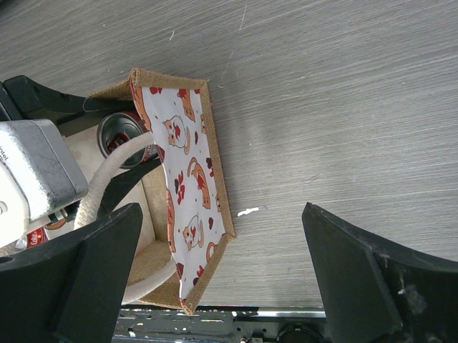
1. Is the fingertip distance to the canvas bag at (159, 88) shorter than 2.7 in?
Nope.
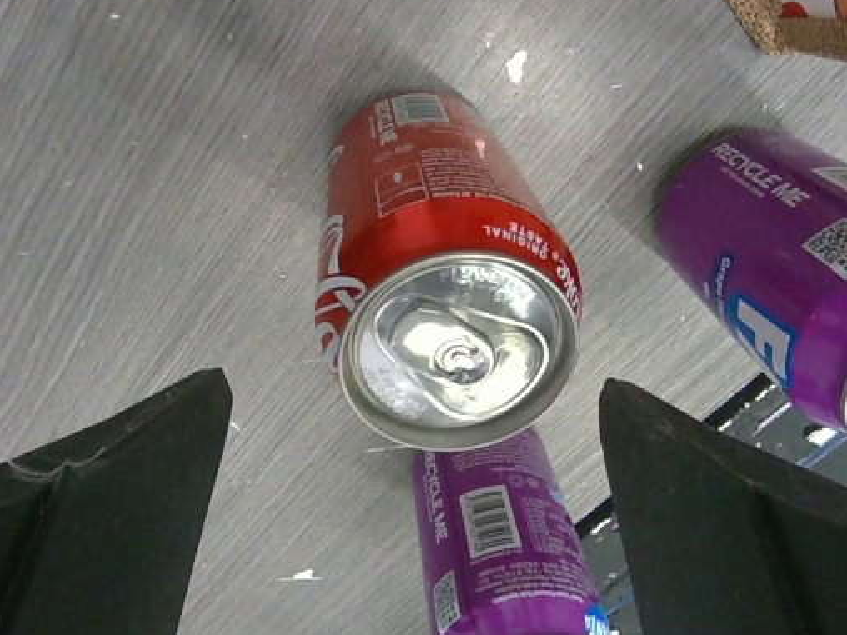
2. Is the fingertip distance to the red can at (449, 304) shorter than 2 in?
Yep.
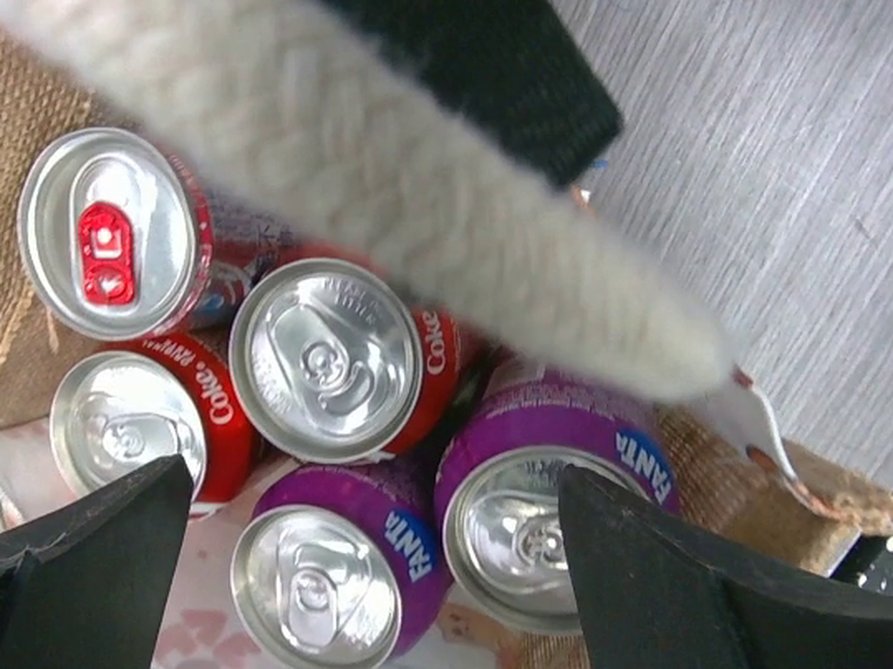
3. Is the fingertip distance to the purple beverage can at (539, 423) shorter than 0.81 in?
Nope.
